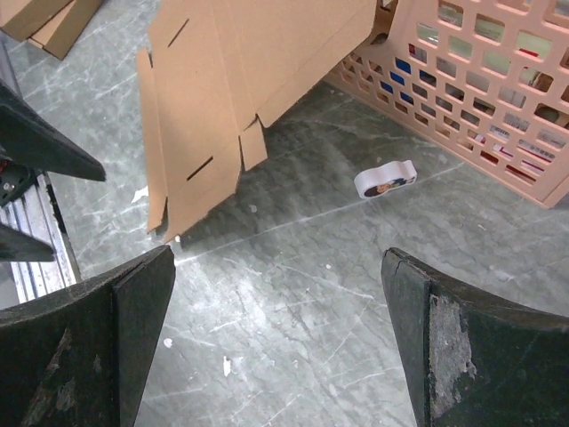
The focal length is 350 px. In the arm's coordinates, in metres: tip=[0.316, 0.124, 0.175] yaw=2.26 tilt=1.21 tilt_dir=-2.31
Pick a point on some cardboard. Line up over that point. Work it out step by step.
Cardboard: at (229, 64)
Where the gripper would land: (358, 285)
Offset right in the picture ≈ -0.099 m
Offset up in the picture ≈ 0.205 m
Picture right, in the arm's axes = (cos(yaw), sin(yaw)) = (cos(2.26), sin(2.26)) = (-0.636, 0.772)
Picture up, in the arm's axes = (-sin(yaw), cos(yaw)) = (-0.772, -0.636)
Move = offset right × picture right + offset up × picture up = -0.099 × (-0.636, 0.772) + 0.205 × (-0.772, -0.636) = (-0.095, -0.207) m
Target = tip + move = (0.316, 0.124) + (-0.095, -0.207) = (0.221, -0.083) m
Distance to move = √((-0.095)² + (-0.207)²) = 0.228 m
Lined up already (within 0.02 m)? 0.228 ≥ 0.02, so no
